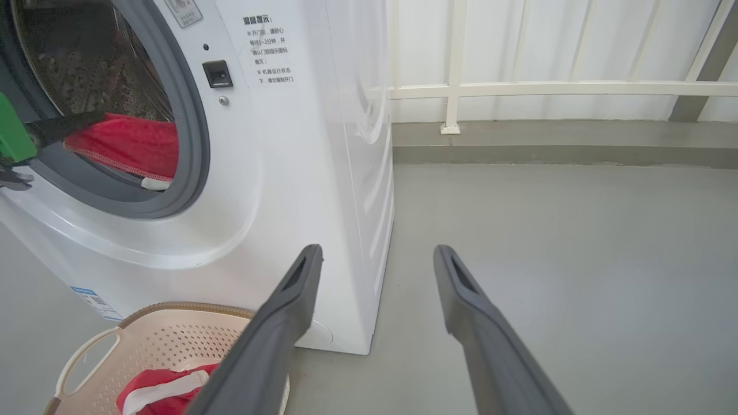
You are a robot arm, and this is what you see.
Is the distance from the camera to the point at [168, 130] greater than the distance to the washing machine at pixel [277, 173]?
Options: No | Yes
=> Yes
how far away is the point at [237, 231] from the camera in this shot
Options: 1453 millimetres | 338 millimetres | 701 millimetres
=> 338 millimetres
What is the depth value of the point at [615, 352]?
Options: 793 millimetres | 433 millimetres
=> 433 millimetres
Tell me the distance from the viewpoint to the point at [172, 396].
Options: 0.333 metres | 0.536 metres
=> 0.333 metres
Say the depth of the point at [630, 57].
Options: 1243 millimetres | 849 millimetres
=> 849 millimetres
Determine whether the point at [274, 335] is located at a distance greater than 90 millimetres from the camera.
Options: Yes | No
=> No
